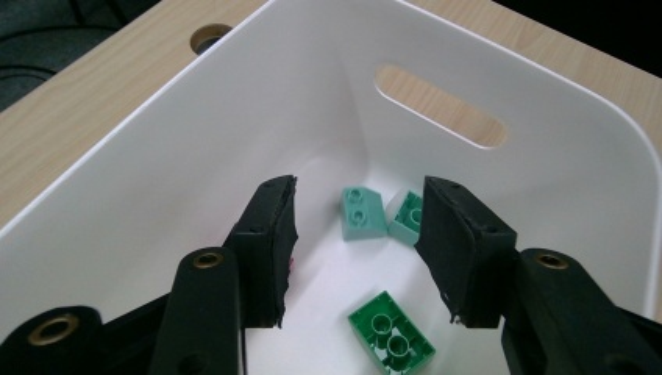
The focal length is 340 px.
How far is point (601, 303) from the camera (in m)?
0.050
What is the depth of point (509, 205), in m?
0.214
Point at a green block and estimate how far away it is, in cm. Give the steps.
Location: (400, 350)
Edge pixels: (370, 355), (409, 321)
Span in pixels = √((409 − 370)² + (355 − 321)²) = 52 px
Real span ≈ 3.2 cm
Distance from the camera = focal length × real span ÷ span in pixels = 340 × 3.2 ÷ 52 = 20.9 cm
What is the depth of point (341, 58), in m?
0.207
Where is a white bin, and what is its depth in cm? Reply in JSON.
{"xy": [274, 110], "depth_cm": 21.0}
